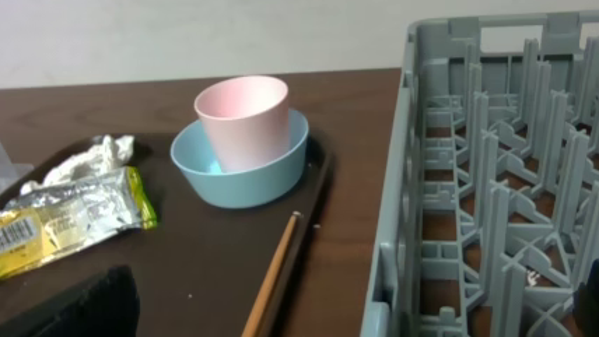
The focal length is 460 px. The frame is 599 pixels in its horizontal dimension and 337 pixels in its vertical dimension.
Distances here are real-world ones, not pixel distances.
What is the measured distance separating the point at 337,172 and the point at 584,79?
254mm

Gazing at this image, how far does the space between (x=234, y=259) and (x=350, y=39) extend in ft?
1.167

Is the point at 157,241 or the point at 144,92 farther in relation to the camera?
the point at 144,92

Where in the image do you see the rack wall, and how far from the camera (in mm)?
(391, 223), 204 mm

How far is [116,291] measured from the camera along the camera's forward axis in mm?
94

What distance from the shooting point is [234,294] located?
12.46 inches

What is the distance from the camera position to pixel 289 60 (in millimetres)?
621

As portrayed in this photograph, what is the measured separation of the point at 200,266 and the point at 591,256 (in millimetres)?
255

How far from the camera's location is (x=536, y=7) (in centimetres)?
51.3

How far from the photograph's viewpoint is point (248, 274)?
0.329 m

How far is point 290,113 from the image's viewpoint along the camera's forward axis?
1.338 ft

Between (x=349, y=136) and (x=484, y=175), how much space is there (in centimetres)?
19.4

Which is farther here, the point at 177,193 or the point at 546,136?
the point at 177,193

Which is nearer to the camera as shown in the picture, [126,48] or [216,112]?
[216,112]

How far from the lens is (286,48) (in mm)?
611

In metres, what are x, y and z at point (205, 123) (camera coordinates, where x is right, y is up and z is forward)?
(-0.072, 0.036, 0.364)

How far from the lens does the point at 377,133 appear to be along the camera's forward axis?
1.512 ft

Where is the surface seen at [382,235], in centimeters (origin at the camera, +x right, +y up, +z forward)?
(3.7, -2.9, 19.9)
